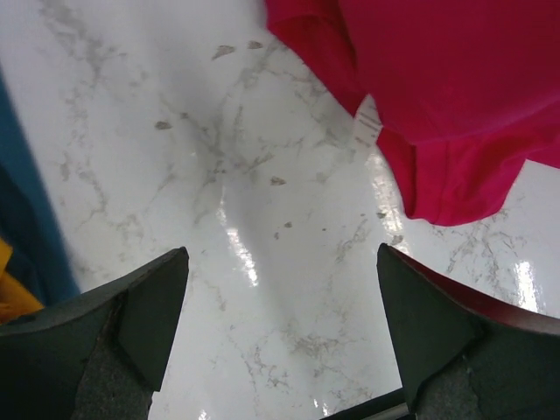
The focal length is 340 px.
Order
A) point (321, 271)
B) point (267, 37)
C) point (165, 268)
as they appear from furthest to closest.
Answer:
point (321, 271), point (267, 37), point (165, 268)

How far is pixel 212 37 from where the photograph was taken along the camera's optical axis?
0.214 metres

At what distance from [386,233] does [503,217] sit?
9.6 cm

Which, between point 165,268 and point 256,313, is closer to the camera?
point 165,268

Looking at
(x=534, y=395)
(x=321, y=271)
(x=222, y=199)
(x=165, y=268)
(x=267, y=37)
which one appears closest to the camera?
(x=534, y=395)

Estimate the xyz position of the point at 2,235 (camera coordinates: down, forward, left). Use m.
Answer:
(0.016, 0.220, 0.183)

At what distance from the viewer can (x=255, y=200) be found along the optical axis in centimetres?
24.5

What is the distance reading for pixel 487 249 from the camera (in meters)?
0.275

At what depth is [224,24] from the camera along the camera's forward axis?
213 mm

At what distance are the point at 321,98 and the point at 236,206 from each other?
95mm

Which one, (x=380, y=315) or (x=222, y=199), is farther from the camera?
(x=380, y=315)

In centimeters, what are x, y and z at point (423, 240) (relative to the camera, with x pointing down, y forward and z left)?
(2.3, 26.7, -10.8)

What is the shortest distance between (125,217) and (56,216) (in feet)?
0.150

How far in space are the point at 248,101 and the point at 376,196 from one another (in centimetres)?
11.4

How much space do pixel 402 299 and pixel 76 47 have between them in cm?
23.2

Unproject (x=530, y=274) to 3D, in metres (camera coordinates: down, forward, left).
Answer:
(0.053, 0.286, -0.207)

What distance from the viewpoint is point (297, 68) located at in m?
0.224

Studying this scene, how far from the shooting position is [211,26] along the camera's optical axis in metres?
0.213

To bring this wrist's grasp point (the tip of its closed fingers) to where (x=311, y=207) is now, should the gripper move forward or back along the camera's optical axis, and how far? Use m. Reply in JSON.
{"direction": "forward", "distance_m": 0.102}

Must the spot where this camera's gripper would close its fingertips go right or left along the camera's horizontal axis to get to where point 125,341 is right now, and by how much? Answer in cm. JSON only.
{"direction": "left", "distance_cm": 4.1}

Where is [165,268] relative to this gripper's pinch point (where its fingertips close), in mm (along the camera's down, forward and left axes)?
(1, -29, 40)

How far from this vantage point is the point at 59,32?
0.674 feet

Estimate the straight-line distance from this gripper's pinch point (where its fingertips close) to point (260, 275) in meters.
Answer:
0.117

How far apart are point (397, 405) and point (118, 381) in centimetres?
29.9

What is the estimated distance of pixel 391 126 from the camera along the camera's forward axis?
21.6 centimetres

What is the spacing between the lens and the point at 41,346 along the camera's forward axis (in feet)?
0.197

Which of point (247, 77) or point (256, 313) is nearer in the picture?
point (247, 77)
